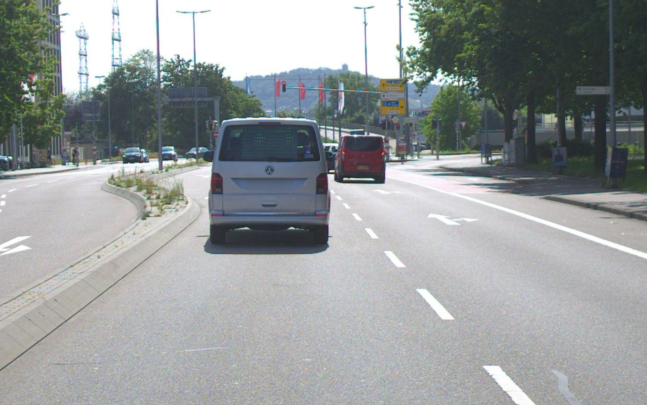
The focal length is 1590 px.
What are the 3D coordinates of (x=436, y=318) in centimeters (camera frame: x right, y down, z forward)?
(102, 103, 1439)

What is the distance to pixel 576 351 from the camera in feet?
39.5

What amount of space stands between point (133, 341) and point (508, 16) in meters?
48.9

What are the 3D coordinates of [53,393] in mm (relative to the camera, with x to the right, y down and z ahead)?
(-1693, 1183, 9945)

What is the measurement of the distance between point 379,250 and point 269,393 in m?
13.4

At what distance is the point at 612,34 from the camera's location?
2167 inches

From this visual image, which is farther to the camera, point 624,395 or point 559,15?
point 559,15

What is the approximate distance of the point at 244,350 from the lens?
39.4 ft

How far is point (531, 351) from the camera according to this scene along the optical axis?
12.1 meters

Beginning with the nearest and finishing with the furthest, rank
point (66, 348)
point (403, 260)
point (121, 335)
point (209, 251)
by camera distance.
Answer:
point (66, 348)
point (121, 335)
point (403, 260)
point (209, 251)

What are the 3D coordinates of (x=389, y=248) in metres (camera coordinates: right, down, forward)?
(0.99, 0.69, 23.77)

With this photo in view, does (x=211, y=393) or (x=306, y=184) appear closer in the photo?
(x=211, y=393)

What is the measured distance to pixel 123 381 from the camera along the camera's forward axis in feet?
34.3

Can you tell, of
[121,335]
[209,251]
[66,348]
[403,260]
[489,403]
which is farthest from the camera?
[209,251]

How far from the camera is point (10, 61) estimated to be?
77817mm

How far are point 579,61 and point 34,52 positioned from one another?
2910cm

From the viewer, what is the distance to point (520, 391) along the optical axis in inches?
398

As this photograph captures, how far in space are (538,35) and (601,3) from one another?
5170 mm

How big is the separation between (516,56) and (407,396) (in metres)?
59.0

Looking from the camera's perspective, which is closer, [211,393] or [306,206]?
[211,393]

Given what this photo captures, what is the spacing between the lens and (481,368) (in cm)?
1116

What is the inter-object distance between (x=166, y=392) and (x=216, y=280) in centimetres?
826

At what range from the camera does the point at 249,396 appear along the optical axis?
9861mm
